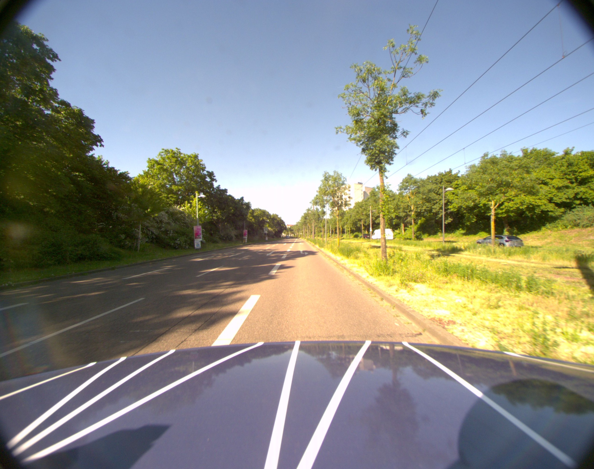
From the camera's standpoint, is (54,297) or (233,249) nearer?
(54,297)

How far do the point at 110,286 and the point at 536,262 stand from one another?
18081 millimetres

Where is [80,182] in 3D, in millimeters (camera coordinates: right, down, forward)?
(-15584, -3882, 14936)

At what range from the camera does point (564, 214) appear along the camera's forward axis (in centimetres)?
2505

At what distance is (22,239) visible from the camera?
34.1 feet

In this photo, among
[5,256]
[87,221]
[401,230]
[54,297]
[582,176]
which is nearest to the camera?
[54,297]

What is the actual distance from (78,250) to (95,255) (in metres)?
0.92

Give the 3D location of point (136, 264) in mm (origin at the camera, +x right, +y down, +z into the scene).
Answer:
(-10326, 1751, 13278)

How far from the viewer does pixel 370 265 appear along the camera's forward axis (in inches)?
351

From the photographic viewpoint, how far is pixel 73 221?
14378 millimetres

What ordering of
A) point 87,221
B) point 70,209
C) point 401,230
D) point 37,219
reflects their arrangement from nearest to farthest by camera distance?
point 37,219 < point 70,209 < point 87,221 < point 401,230

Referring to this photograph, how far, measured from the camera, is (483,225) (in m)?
33.8

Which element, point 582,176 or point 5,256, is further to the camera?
point 582,176

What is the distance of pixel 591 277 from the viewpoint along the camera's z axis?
6.47m

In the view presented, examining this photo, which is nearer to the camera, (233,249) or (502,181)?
(502,181)

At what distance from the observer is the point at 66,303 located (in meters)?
5.79

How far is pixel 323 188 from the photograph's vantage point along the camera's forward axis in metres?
14.7

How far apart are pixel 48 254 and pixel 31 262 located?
0.77 m

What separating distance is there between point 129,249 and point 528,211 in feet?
137

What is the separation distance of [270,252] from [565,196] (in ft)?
111

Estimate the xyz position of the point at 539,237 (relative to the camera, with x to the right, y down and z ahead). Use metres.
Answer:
(28.39, 0.03, 24.50)

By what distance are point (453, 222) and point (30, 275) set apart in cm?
5632

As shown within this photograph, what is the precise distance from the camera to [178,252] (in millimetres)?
20994
